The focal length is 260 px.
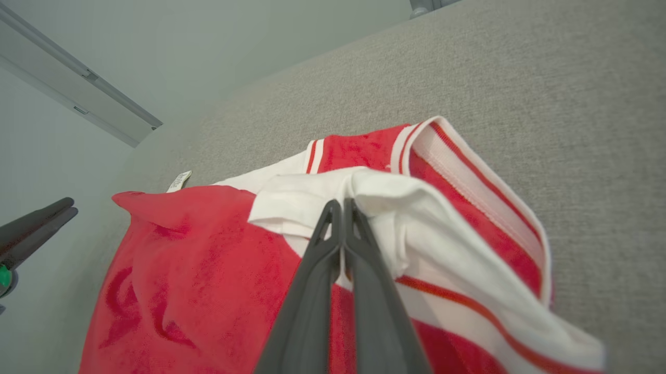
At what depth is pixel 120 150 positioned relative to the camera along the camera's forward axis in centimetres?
82.9

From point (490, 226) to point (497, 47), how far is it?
0.127 meters

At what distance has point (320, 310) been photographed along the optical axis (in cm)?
6.1

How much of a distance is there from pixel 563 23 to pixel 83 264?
0.551 m

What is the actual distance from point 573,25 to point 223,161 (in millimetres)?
285

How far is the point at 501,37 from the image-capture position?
0.165m

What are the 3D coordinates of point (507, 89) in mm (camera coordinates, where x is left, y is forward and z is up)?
(-97, 140, 53)

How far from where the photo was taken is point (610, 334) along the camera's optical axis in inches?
3.01

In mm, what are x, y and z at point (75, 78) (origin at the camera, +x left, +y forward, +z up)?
(775, 734, 322)

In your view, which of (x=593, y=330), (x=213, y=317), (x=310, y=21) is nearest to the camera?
(x=593, y=330)

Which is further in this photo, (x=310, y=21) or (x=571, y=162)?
(x=310, y=21)

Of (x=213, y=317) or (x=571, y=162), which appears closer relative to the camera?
(x=571, y=162)

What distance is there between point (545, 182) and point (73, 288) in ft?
1.632

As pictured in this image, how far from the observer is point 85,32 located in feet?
2.067

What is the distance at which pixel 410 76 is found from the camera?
0.187 m

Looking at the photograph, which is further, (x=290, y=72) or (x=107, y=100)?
(x=107, y=100)

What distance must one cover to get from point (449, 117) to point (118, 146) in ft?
3.379

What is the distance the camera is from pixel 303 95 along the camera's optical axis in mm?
252

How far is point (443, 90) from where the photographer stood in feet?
0.533

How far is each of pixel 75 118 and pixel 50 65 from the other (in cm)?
15.8

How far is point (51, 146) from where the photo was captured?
27.00 inches

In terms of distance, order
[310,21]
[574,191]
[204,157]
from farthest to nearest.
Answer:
[310,21] > [204,157] > [574,191]

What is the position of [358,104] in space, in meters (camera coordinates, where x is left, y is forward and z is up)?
(-0.020, 0.198, 0.062)
